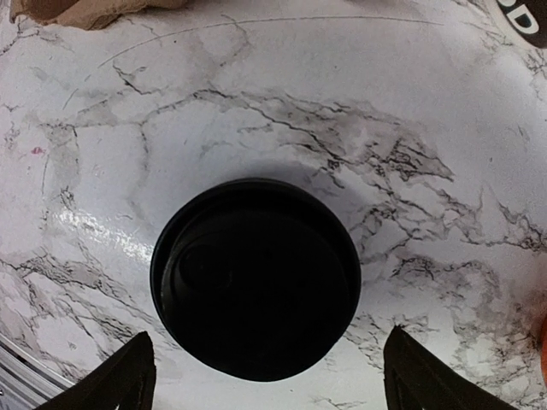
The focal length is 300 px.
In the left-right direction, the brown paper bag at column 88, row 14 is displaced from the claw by 6.7 centimeters left.
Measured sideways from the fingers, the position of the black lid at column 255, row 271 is 0.5 centimeters left.
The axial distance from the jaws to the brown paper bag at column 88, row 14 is 4.1 centimeters.
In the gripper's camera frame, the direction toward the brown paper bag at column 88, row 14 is up.
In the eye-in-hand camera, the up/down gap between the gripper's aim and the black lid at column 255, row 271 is 2.0 centimeters up.
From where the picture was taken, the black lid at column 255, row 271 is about 10.4 centimeters away.
